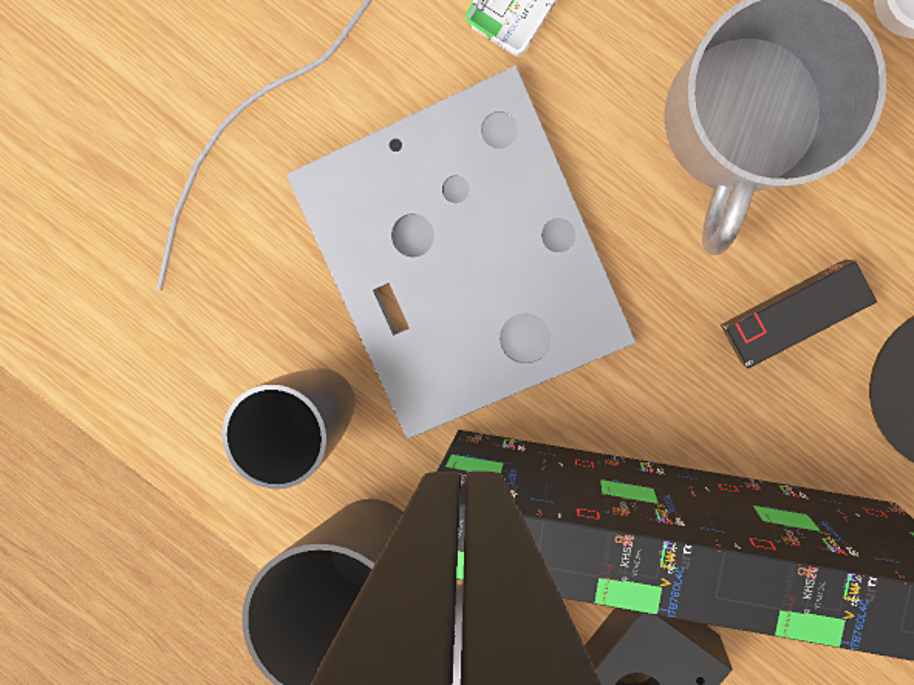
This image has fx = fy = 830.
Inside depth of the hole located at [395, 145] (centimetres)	1
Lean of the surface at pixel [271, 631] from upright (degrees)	7
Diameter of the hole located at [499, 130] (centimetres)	2
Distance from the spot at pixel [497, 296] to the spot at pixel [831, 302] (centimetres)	18
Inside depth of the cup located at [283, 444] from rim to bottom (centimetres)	8
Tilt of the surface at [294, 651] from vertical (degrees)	7
